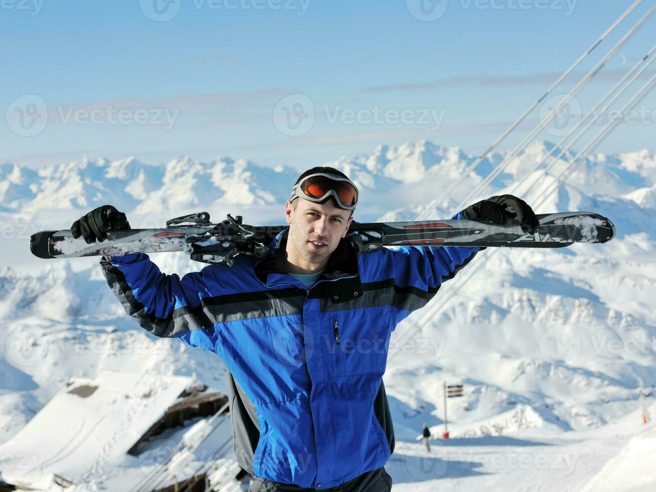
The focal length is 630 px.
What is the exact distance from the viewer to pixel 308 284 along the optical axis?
388 centimetres

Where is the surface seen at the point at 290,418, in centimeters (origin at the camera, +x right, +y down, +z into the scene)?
(-22, 102, 369)

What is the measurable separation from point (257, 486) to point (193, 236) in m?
1.64

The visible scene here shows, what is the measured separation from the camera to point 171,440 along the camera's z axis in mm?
21736

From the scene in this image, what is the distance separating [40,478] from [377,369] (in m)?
18.7

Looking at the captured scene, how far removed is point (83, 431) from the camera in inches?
982

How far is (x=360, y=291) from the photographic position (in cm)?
385

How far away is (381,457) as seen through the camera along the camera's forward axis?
3.86 meters

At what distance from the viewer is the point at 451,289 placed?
11.1m

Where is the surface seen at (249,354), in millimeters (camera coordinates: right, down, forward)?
(-467, 648, 3742)

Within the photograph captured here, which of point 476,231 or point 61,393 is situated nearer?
point 476,231

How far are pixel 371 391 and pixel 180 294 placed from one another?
4.23 ft

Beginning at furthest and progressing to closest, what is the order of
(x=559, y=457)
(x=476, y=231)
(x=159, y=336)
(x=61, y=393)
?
(x=61, y=393), (x=559, y=457), (x=476, y=231), (x=159, y=336)

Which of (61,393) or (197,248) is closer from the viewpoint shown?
(197,248)

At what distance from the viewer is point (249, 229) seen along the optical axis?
13.9ft

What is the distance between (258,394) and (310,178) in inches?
52.5

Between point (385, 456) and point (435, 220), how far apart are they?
163 cm

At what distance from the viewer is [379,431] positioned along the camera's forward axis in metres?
3.90

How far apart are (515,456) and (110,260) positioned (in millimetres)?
12487

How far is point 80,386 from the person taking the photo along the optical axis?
2839 cm

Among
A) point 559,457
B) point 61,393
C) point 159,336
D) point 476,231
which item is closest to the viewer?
point 159,336

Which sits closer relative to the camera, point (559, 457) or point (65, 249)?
point (65, 249)

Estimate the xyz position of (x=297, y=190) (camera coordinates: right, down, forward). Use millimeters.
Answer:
(-186, -345, 3867)
